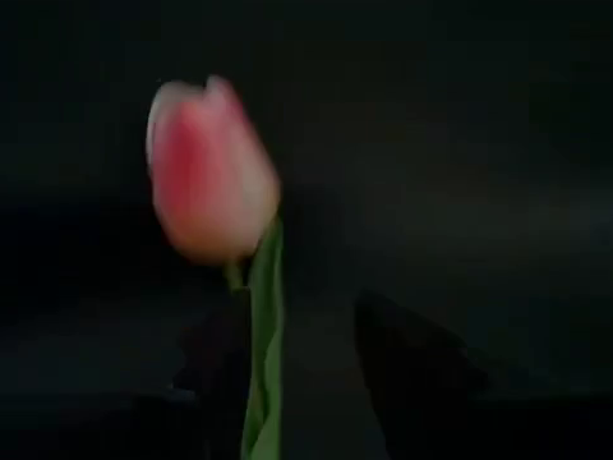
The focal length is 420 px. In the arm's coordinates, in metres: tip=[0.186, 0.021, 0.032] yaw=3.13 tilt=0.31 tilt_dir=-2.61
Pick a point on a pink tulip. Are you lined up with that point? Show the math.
Pink tulip: pixel (210, 173)
Going straight down, the gripper lands at: (267, 270)
Gap right in the picture: about -0.020 m
Gap up in the picture: about 0.034 m
Picture right, in the arm's axes = (cos(yaw), sin(yaw)) = (cos(3.13), sin(3.13)) = (-1.000, 0.012)
Picture up, in the arm's axes = (-sin(yaw), cos(yaw)) = (-0.012, -1.000)
Move = gap right * picture right + gap up * picture up = -0.020 * (-1.000, 0.012) + 0.034 * (-0.012, -1.000) = (0.020, -0.034) m
Target = tip + move = (0.186, 0.021) + (0.020, -0.034) = (0.206, -0.013) m
Length of the move = sqrt(0.020^2 + (-0.034)^2) = 0.039 m
Lined up (within 0.02 m)? 0.039 >= 0.02, so no
